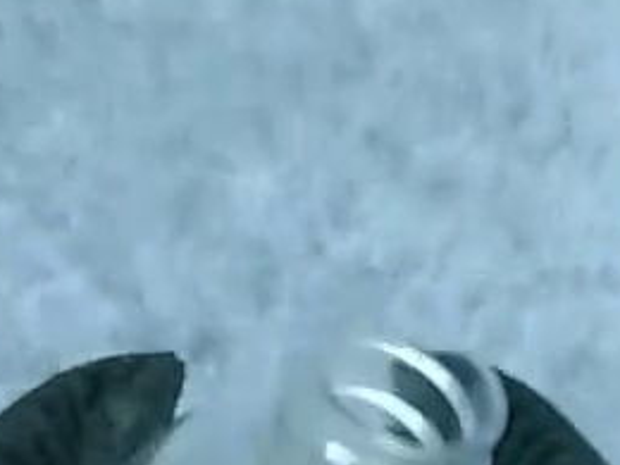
Question: camera to the surface at x=540, y=67 distance pls
Give it in millimeters.
Answer: 154mm

Question: Distance, the surface at x=432, y=177 to the surface at x=540, y=67, in millimeters?
Answer: 22mm

Question: What is the depth value of the surface at x=149, y=156, in millimeters?
Answer: 155mm

